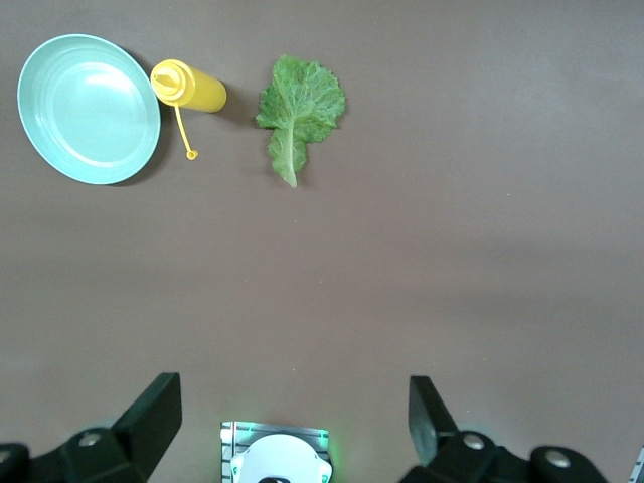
How far away does the green plate near 89,109 sit from the point where this was shot? In inches, please. Roughly is fine. Answer: The camera is 22 inches from the green plate near 89,109.
How far away does the point at 564,101 sit from the point where this was shot? In inches, please. Roughly is fine. Answer: The camera is 21 inches from the point at 564,101.
How far away does the point at 329,266 sit from the point where this was shot? In inches, please. Roughly is fine. Answer: The camera is 24 inches from the point at 329,266.
